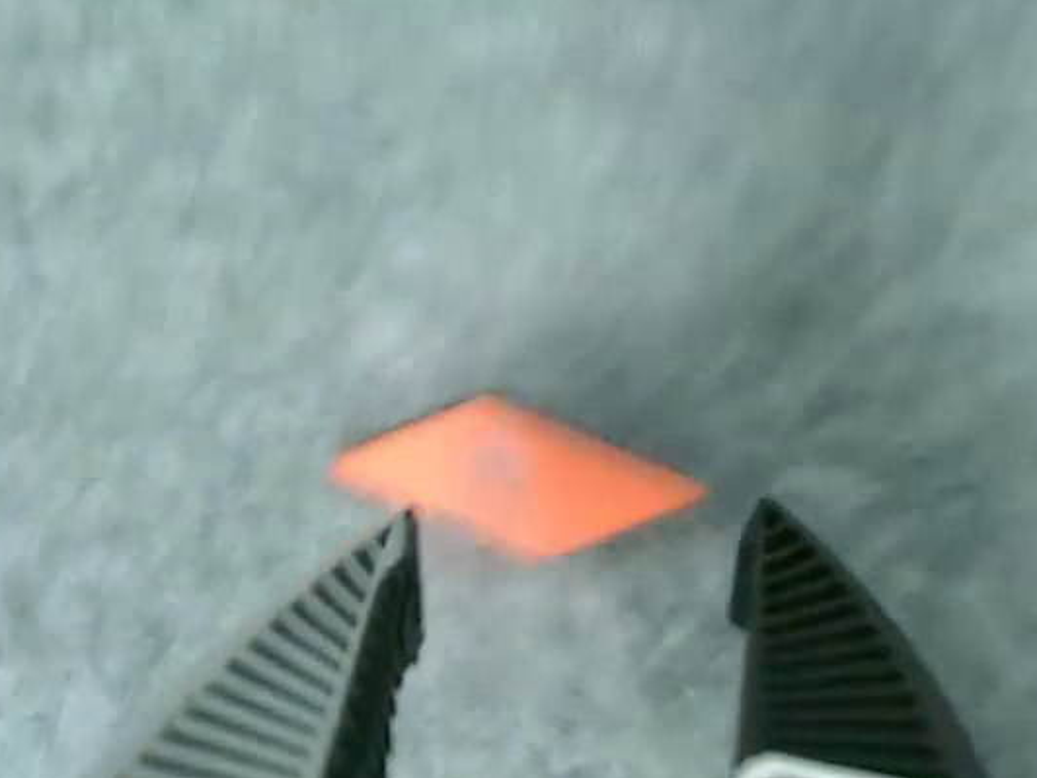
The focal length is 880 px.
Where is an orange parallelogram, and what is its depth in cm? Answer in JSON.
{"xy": [519, 474], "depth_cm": 17.6}
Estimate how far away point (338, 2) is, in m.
0.191
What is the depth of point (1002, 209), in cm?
17.9
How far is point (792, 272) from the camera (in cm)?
18.0
